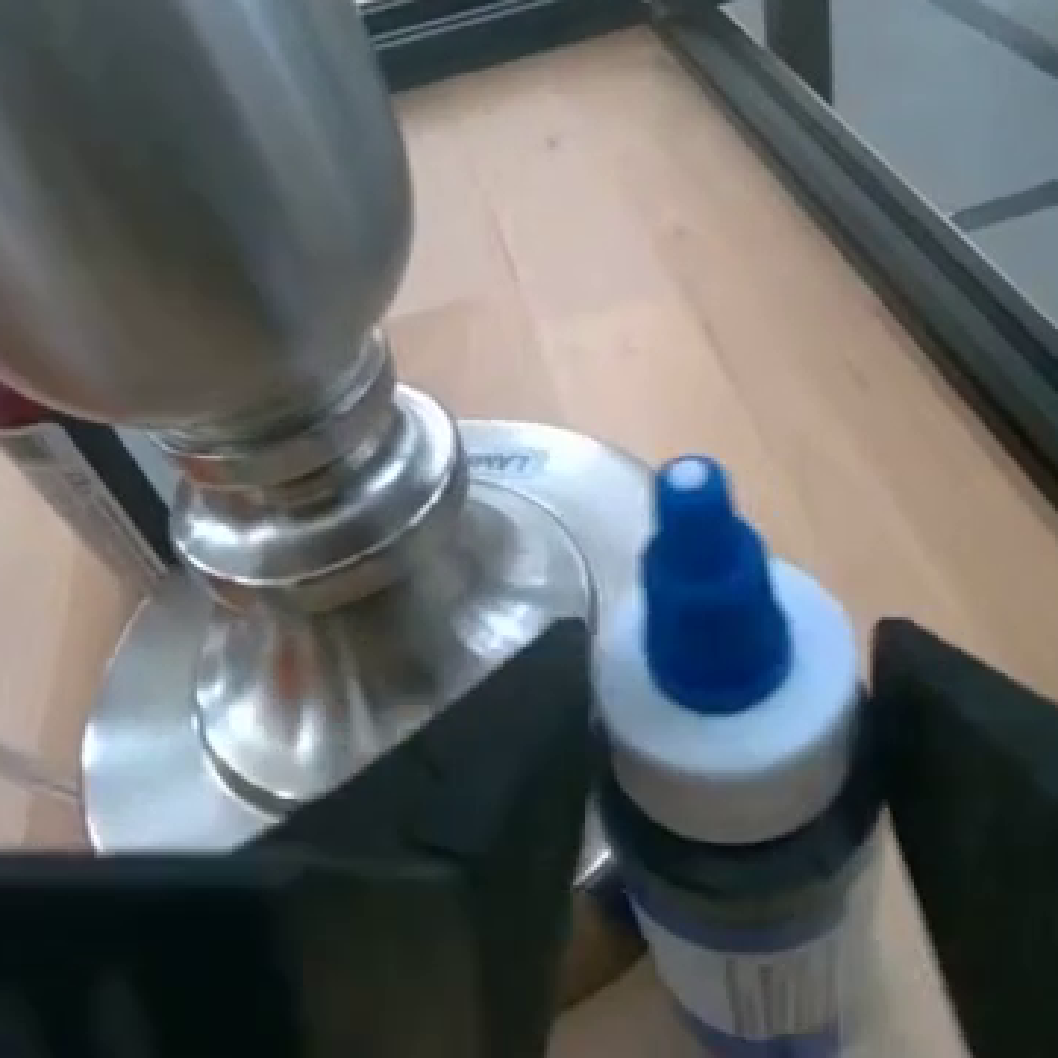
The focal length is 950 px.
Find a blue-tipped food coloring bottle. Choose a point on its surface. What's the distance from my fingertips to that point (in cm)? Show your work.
Where the fingertips would meet: pixel (723, 692), depth: about 10.9 cm
Blue-tipped food coloring bottle: pixel (706, 636), depth: about 8.4 cm
Forward = object depth - fingertip depth = 8.4 - 10.9 = -2.5 cm
Right of the fingertips: about -0.4 cm
Down from the fingertips: about -0.9 cm
Total distance = sqrt(forward^2 + right^2 + down^2) = sqrt((-2.5)^2 + (-0.4)^2 + (-0.9)^2) = 2.7 cm
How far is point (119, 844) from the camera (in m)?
0.161
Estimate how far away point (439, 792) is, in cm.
6.9
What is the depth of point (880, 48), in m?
2.294
